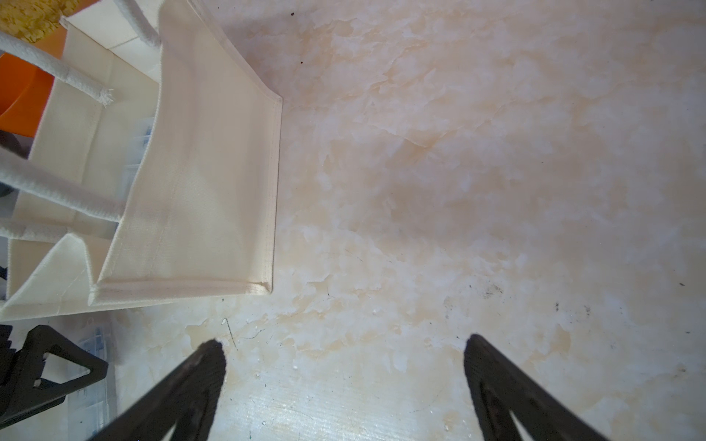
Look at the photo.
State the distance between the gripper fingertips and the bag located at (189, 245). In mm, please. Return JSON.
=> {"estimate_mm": 162}
